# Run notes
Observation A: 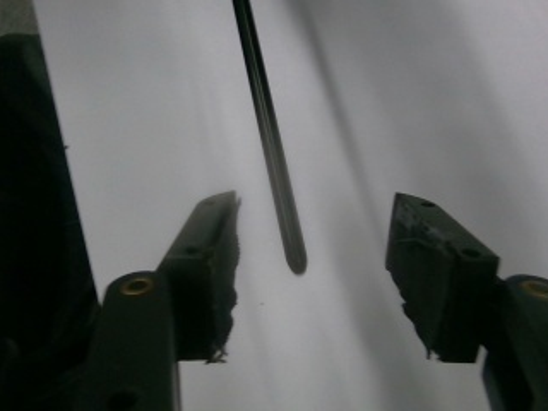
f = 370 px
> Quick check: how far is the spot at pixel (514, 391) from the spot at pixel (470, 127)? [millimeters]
159 mm
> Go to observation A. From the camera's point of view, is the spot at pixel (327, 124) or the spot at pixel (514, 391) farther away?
the spot at pixel (327, 124)
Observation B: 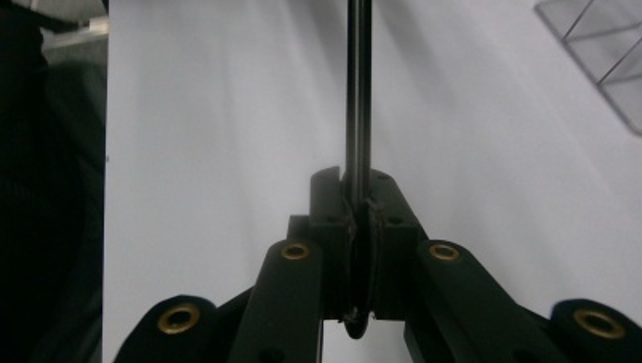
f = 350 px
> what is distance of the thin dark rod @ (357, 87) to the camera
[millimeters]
89 mm
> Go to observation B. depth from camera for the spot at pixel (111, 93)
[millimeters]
242 mm
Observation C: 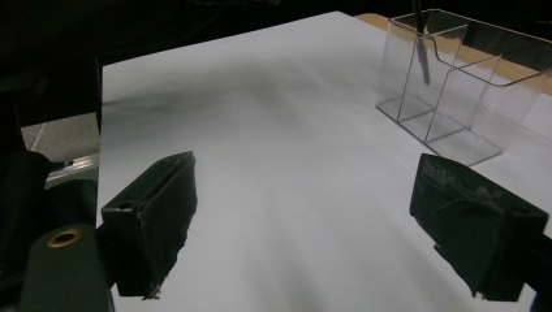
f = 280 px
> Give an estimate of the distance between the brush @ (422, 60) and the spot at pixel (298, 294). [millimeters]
222 mm
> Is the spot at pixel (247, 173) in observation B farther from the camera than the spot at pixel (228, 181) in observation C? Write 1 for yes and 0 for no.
0
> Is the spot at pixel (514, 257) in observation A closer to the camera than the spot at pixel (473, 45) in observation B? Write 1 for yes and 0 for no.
1
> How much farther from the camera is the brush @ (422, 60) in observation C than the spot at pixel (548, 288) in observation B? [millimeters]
81 mm
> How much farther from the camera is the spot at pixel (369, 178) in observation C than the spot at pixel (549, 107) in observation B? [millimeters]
39 mm
